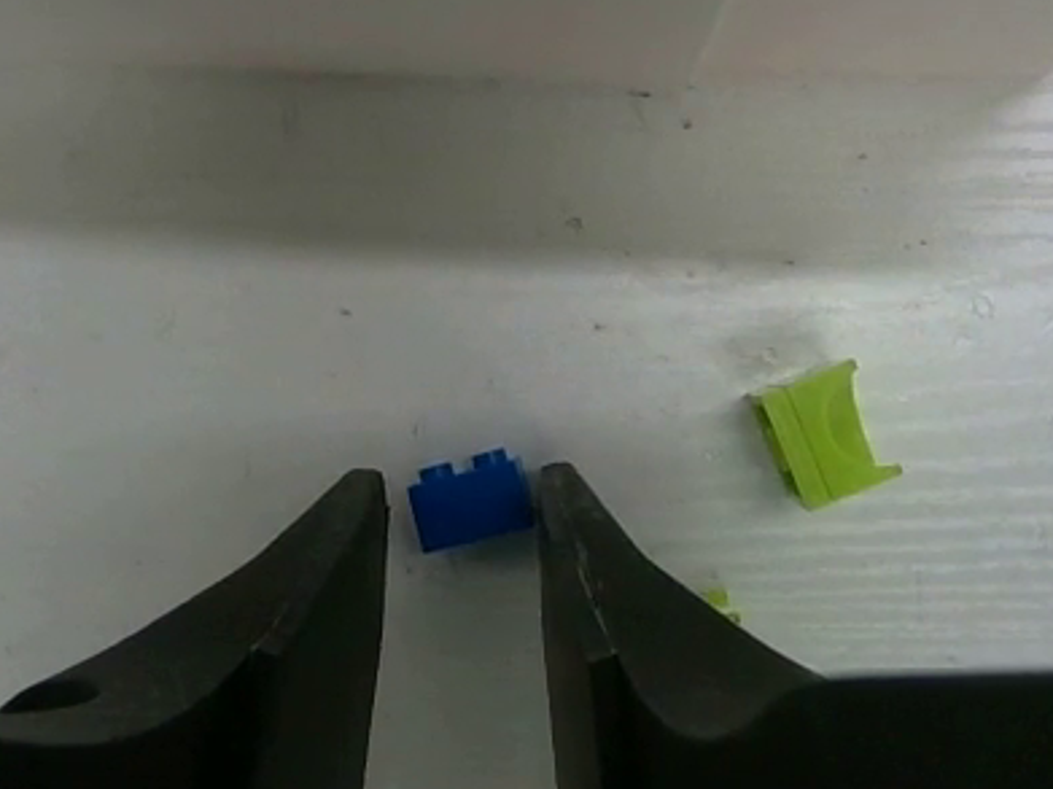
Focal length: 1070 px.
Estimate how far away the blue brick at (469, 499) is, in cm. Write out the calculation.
Physical size ≈ 1.1 cm
Edge pixels: (461, 465), (480, 541)
Apparent size = √((480 − 461)² + (541 − 465)²) = 78 px
Distance from the camera = focal length × physical size / apparent size = 1070 × 1.1 / 78 = 15.1 cm
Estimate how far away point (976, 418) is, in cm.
14.7
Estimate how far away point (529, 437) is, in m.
0.15
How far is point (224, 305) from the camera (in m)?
0.16
